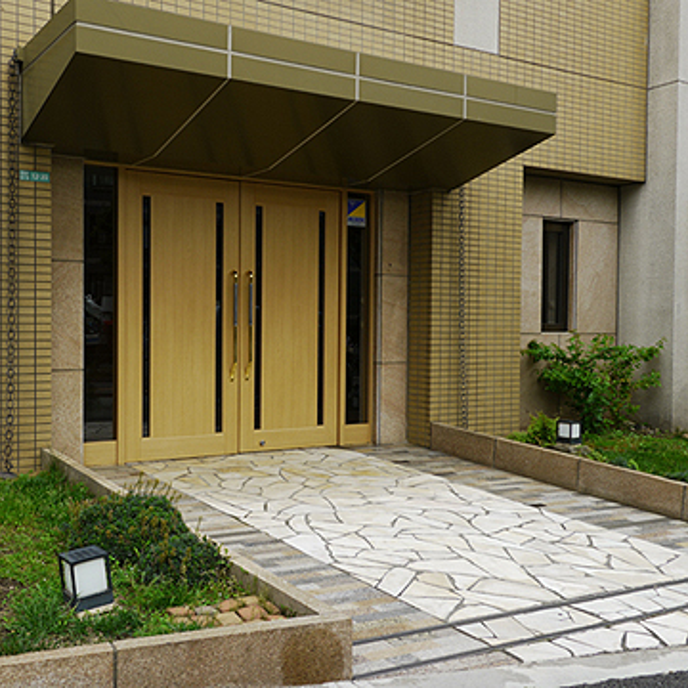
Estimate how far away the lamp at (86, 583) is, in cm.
340.8
